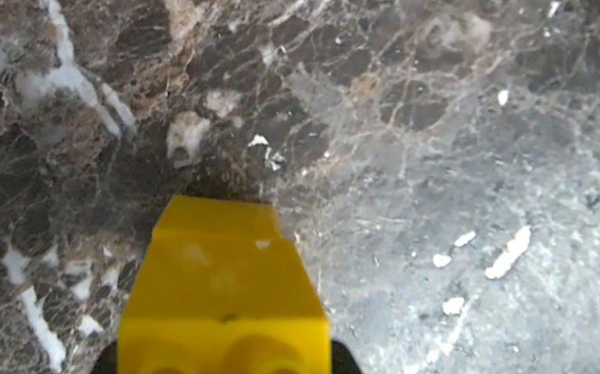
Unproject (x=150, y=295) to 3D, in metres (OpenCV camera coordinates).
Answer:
(-0.024, 0.016, 0.085)

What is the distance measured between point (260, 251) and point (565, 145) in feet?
0.366

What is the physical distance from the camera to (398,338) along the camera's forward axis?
0.177m

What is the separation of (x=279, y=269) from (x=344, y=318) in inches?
3.14

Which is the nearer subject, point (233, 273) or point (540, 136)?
point (233, 273)

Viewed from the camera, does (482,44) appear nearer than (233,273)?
No

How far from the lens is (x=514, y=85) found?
168 millimetres

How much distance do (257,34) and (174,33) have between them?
2.6cm

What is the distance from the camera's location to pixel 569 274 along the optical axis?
17.9 centimetres

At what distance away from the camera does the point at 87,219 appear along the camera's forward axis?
16.0cm

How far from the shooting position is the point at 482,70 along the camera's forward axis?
0.545ft

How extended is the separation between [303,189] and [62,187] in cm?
7.6

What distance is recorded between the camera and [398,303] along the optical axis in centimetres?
17.5

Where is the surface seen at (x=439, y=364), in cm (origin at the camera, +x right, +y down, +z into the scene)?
(4.0, 4.7, 18.0)

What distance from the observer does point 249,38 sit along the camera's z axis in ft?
0.513

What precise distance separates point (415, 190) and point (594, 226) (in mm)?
53

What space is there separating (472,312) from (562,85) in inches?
2.74

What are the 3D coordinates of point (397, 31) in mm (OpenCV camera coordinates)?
(29, -46, 161)

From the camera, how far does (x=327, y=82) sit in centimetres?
16.1

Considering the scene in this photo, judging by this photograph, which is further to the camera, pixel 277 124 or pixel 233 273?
pixel 277 124

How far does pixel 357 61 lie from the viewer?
16.1 cm
